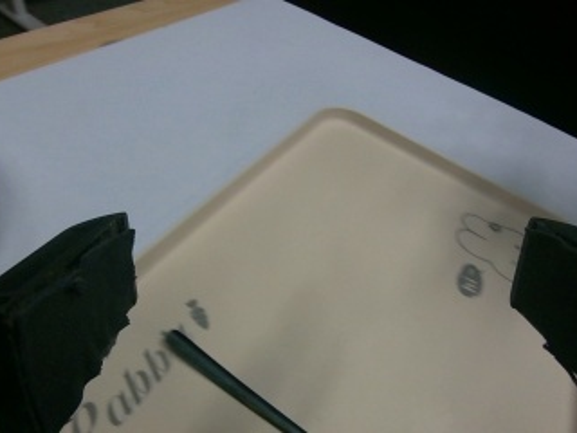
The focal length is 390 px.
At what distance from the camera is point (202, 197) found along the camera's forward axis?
28.6 cm

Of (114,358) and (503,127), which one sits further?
(503,127)

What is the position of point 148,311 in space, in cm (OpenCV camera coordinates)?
(-7.8, 5.3, 21.8)

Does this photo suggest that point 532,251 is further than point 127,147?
No

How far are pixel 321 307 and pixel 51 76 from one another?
30.8cm

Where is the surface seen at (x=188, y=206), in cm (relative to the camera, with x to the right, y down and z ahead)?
(-7.1, -0.7, 27.7)

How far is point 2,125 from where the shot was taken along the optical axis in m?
0.291

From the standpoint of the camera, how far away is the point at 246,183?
29.6 centimetres

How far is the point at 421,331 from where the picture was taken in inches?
9.71

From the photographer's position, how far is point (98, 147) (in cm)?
29.7

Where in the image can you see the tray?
(374, 271)

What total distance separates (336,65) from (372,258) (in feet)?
0.930

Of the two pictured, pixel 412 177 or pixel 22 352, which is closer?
pixel 22 352

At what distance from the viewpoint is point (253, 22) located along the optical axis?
1.647ft

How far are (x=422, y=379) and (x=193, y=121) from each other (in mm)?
266

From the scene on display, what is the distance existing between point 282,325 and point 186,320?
0.055 meters

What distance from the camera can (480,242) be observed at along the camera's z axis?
0.312m

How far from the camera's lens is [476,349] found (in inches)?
9.70
